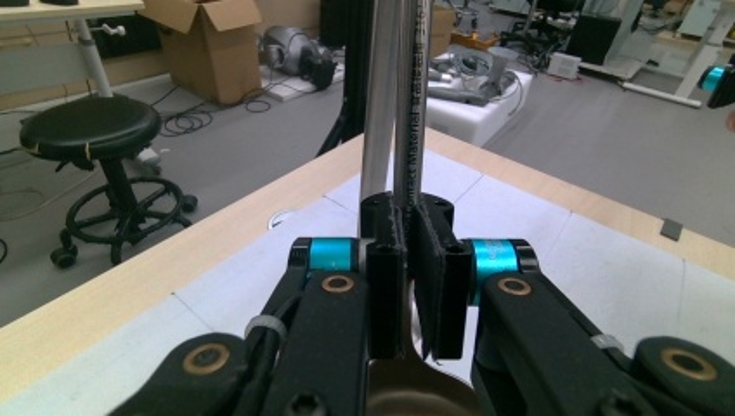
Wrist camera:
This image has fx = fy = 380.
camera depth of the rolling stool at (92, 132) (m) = 0.93
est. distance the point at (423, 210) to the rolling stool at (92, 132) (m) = 1.10
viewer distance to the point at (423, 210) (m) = 0.10
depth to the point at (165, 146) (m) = 1.73
